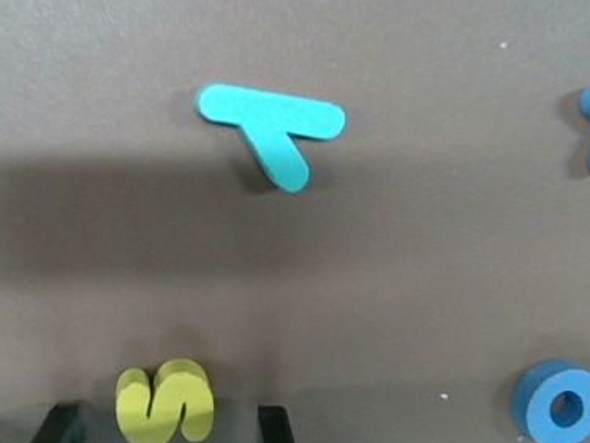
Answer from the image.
<question>Does the yellow letter at pixel [146, 418] measure wider than 4 centimetres across?</question>
<answer>No</answer>
<question>Need depth of the yellow letter at pixel [146, 418] from the camera. Report lengths in centimetres.</question>
<answer>15.0 centimetres</answer>
